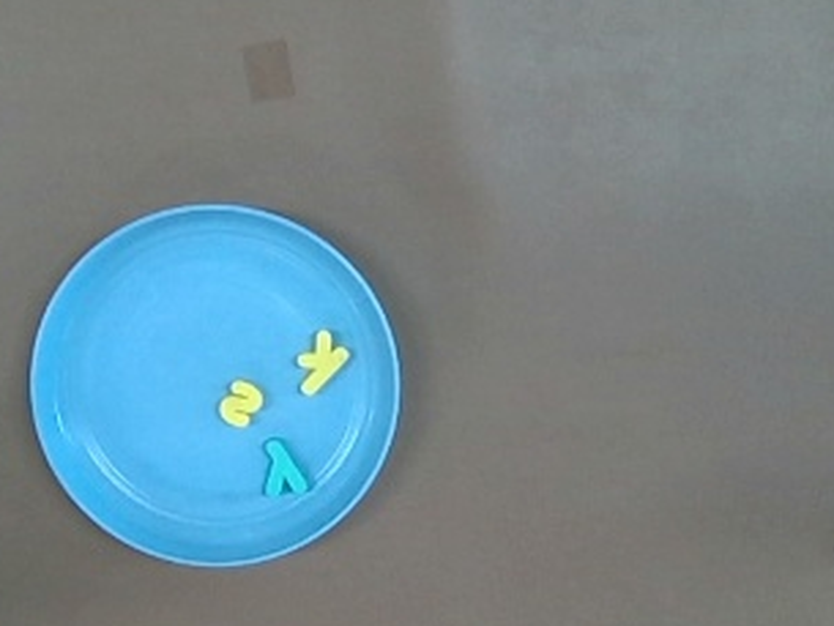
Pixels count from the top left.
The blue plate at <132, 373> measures 201 millimeters across.
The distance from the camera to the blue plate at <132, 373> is 587 millimeters.
